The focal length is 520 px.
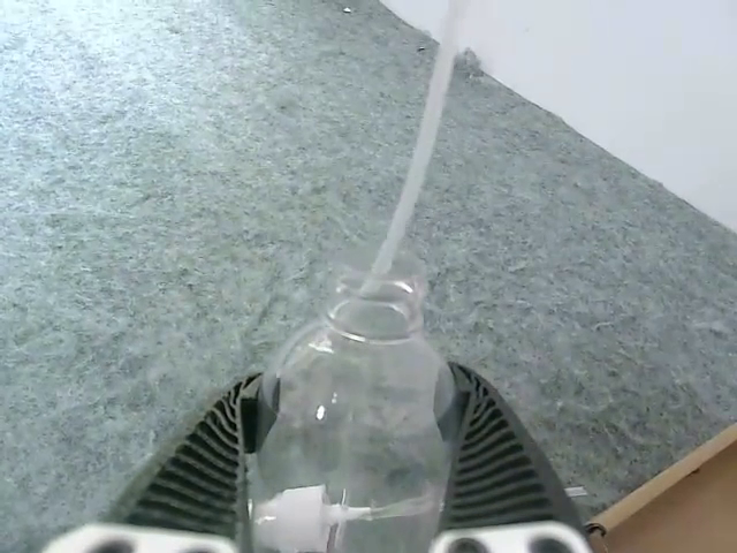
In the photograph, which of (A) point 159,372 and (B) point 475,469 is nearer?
(B) point 475,469

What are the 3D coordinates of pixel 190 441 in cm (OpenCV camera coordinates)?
(-3.4, 3.0, 9.5)

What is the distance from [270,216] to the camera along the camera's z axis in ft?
0.978

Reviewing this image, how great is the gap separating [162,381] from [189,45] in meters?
0.282

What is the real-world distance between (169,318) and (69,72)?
8.79 inches

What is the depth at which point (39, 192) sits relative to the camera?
286mm

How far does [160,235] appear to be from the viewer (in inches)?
11.01

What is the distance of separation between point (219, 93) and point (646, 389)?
0.324 meters

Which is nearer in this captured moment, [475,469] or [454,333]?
[475,469]

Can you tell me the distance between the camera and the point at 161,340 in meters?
0.243

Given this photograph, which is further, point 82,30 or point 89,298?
point 82,30

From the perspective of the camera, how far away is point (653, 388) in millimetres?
270

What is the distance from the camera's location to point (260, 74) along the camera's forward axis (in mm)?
386

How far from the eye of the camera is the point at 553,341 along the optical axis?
0.279 m

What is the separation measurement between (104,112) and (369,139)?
0.171 m

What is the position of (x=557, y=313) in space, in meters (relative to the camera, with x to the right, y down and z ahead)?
(0.100, 0.020, 0.291)

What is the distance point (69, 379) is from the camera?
0.227m
